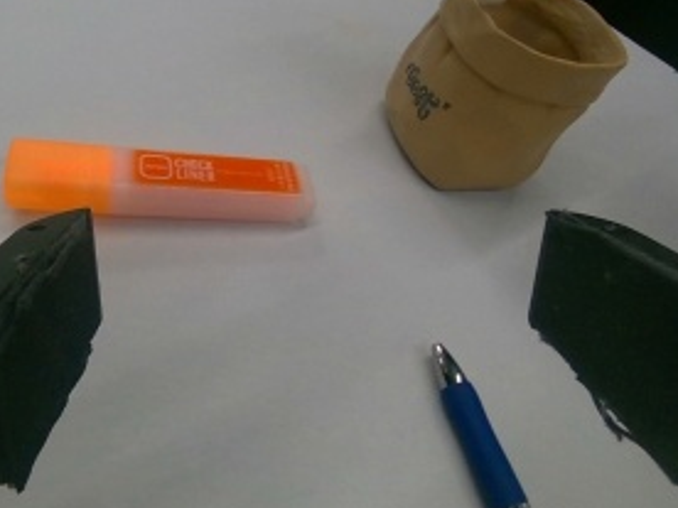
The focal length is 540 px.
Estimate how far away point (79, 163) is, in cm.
19.2
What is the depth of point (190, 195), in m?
0.198
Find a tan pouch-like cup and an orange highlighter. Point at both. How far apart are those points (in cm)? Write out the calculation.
Tan pouch-like cup: at (507, 65), depth ≈ 20.2 cm
Orange highlighter: at (124, 182), depth ≈ 19.1 cm
Gap across the image ≈ 15.0 cm
Depth gap = 20.2 - 19.1 = 1.1 cm
Total distance = √(gap across the image² + depth gap²) = √(15.0² + 1.1²) = 15.0 cm
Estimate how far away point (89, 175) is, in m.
0.190
